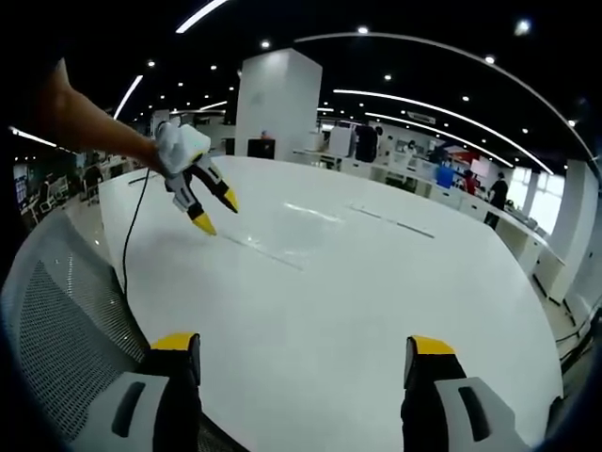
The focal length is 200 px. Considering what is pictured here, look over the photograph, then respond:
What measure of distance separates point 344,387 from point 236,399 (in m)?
0.099

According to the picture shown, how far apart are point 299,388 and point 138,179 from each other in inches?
43.52

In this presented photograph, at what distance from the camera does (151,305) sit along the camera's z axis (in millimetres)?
191

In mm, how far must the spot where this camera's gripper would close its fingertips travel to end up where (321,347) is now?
83

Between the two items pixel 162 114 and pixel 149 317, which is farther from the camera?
pixel 162 114

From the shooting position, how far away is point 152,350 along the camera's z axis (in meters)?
0.065

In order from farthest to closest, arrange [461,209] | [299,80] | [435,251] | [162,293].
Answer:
[299,80] → [461,209] → [435,251] → [162,293]

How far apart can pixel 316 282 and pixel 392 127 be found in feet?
17.585

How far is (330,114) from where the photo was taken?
4354 mm

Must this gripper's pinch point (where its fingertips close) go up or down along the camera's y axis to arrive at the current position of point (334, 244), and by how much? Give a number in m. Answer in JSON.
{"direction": "up", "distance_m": 0.046}

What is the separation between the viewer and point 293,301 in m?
0.242

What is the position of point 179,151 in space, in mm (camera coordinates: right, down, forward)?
(-174, -125, 224)

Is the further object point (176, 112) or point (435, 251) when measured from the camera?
point (176, 112)

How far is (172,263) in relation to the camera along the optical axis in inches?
10.58

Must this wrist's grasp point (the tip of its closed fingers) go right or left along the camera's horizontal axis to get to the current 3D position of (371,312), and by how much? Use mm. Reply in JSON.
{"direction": "right", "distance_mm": 78}

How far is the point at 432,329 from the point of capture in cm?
20.8

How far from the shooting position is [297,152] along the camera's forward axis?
258.2cm

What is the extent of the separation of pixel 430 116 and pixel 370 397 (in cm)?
574.6

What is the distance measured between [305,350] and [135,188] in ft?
2.907

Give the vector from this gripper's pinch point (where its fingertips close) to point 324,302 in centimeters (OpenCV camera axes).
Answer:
(1.7, 2.6, 11.8)

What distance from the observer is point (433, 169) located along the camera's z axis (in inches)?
79.95

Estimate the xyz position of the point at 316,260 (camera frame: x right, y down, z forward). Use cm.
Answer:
(2.4, 3.5, 32.8)

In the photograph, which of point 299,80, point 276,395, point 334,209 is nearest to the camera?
point 276,395

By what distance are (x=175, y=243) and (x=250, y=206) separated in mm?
230

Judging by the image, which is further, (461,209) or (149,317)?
(461,209)

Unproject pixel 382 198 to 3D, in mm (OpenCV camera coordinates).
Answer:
(330, -169, 758)

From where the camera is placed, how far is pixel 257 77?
2038 millimetres
